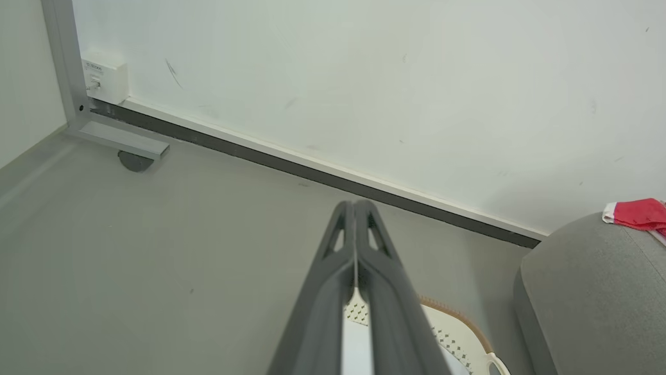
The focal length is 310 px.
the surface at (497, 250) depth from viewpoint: 87 centimetres
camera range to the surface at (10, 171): 55 centimetres
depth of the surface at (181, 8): 62 centimetres
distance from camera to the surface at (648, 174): 72 centimetres
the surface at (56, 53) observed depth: 53 centimetres
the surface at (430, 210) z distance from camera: 87 centimetres
